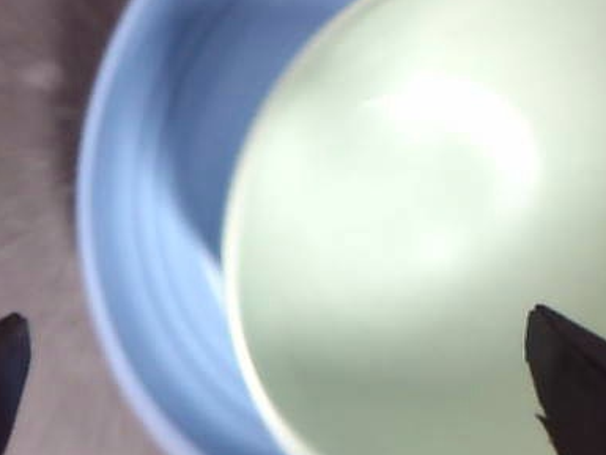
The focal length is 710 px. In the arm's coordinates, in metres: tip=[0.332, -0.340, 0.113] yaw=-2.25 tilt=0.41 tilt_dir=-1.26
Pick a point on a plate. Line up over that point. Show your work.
Plate: at (145, 189)
Going straight down, the gripper lands at: (244, 283)
Error right in the picture ≈ -0.021 m
Error up in the picture ≈ 0.019 m
Picture right, in the arm's axes = (cos(yaw), sin(yaw)) = (cos(-2.25), sin(-2.25)) = (-0.628, -0.778)
Picture up, in the arm's axes = (-sin(yaw), cos(yaw)) = (0.778, -0.628)
Move = error right × picture right + error up × picture up = -0.021 × (-0.628, -0.778) + 0.019 × (0.778, -0.628) = (0.028, 0.004) m
New position = tip + move = (0.332, -0.340) + (0.028, 0.004) = (0.360, -0.336) m
Length of the move = √(0.028² + 0.004²) = 0.028 m
Already lined up (within 0.02 m)? 0.028 ≥ 0.02, so no
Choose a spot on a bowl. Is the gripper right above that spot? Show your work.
Bowl: at (474, 222)
Going straight down, the gripper lands at: (244, 283)
Error right in the picture ≈ 0.081 m
Error up in the picture ≈ 0.006 m
Picture right, in the arm's axes = (cos(yaw), sin(yaw)) = (cos(-2.25), sin(-2.25)) = (-0.628, -0.778)
Picture up, in the arm's axes = (-sin(yaw), cos(yaw)) = (0.778, -0.628)
Move = error right × picture right + error up × picture up = 0.081 × (-0.628, -0.778) + 0.006 × (0.778, -0.628) = (-0.046, -0.067) m
New position = tip + move = (0.332, -0.340) + (-0.046, -0.067) = (0.286, -0.407) m
Length of the move = √((-0.046)² + (-0.067)²) = 0.081 m
Lined up (within 0.02 m)? 0.081 ≥ 0.02, so no
